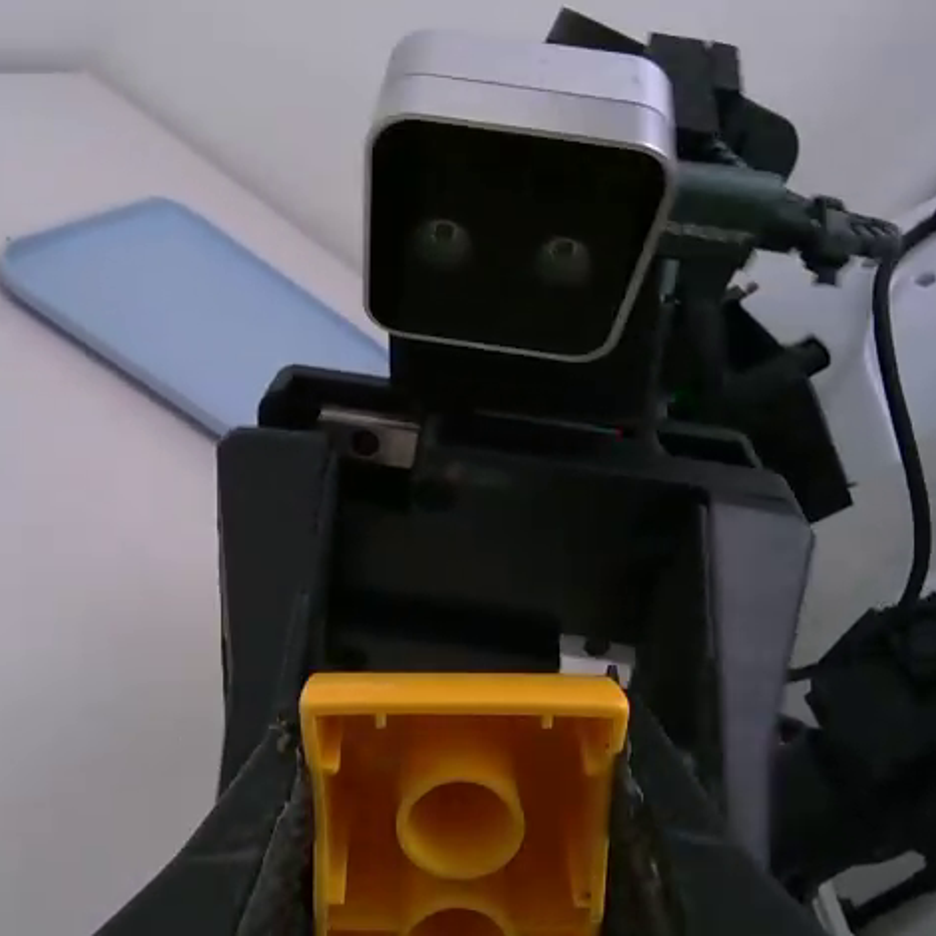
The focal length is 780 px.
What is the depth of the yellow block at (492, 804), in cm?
7.7
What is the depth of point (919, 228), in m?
0.249
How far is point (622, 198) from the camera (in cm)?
10.8
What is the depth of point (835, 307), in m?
0.238
